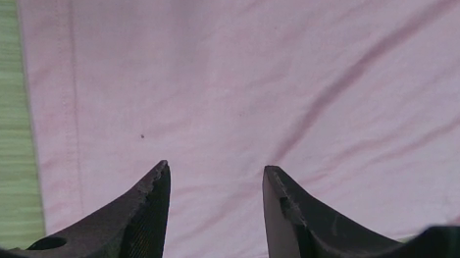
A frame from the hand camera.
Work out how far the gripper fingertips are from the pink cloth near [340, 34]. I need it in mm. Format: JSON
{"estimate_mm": 131}
